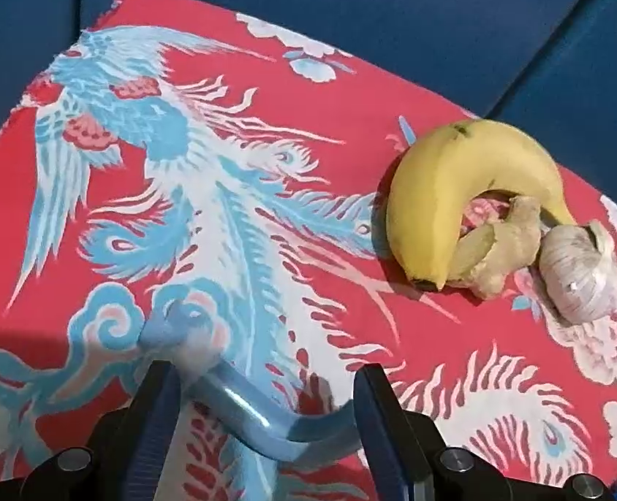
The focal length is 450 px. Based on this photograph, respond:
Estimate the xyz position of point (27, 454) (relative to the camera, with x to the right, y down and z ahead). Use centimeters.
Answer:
(-8.1, 6.0, 10.4)

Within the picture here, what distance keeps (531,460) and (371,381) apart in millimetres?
114

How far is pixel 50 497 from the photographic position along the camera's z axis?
0.197ft

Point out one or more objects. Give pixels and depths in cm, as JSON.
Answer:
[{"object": "garlic bulb", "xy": [577, 276], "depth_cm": 19.4}, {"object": "banana", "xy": [435, 188], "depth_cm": 17.5}, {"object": "red flowered tablecloth", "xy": [208, 210], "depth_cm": 17.0}]

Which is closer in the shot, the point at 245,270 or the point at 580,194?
the point at 245,270

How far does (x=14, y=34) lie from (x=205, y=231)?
0.961 ft

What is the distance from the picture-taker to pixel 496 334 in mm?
191

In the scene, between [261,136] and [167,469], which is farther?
[261,136]

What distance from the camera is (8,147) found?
152 millimetres

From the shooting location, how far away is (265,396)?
0.435ft

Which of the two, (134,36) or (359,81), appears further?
(359,81)

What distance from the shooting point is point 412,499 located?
72 mm

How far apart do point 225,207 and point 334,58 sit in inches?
5.44

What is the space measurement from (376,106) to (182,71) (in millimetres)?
108

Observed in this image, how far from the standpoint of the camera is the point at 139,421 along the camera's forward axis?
0.284 ft

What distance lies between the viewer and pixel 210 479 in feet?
0.398

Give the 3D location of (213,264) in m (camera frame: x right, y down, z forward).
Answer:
(-0.034, 0.005, 0.159)

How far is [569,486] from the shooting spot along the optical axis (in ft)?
0.226
